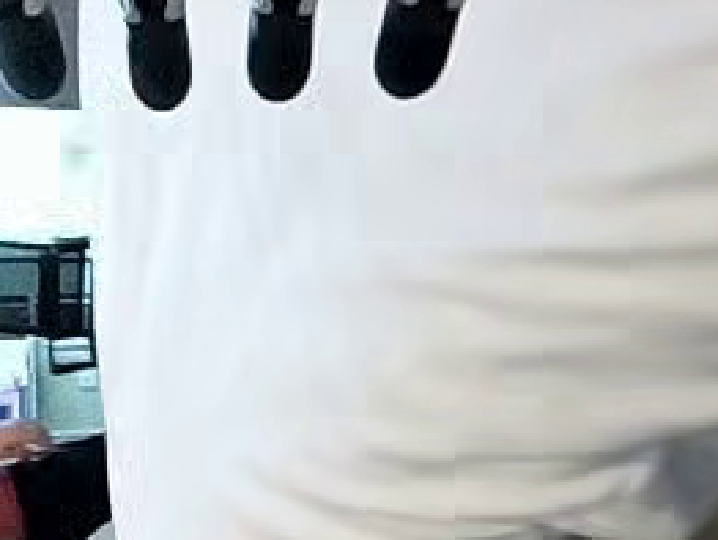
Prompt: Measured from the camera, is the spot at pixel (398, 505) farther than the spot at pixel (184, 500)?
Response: no

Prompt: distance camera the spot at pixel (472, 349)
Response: I'd estimate 33.1 centimeters.

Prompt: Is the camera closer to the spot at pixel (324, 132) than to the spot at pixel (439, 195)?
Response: no

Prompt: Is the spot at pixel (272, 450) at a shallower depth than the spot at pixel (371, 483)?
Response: no

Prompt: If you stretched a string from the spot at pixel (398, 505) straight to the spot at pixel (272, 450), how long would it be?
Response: 10.2 centimeters or so.

